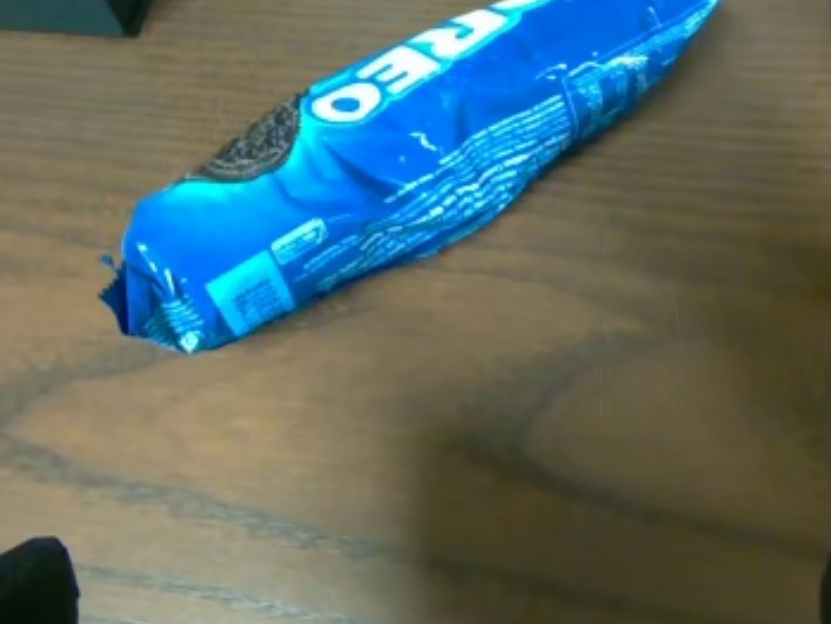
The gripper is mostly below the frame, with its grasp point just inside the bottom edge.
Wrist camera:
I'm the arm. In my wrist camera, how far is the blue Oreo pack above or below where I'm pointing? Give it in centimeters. 3.3 up
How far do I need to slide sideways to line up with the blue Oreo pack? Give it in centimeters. 0.8 left
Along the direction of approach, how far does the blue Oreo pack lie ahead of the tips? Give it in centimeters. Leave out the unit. 12.4
